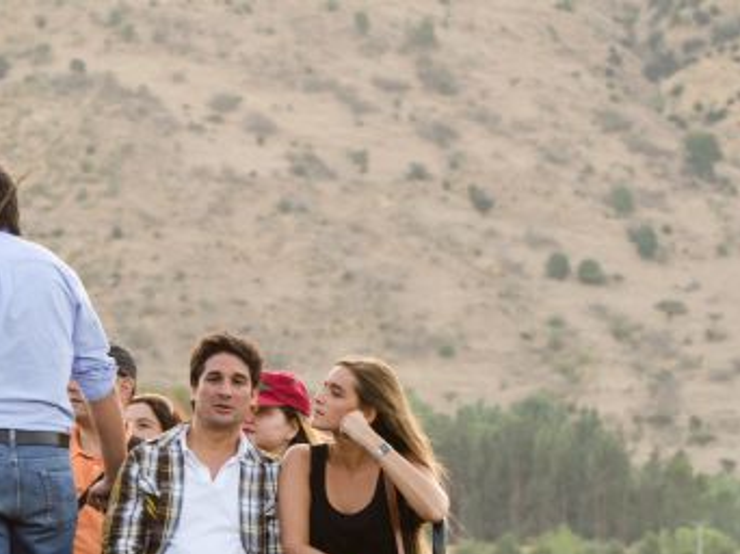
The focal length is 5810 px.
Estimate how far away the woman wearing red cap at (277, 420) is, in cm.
2142.2
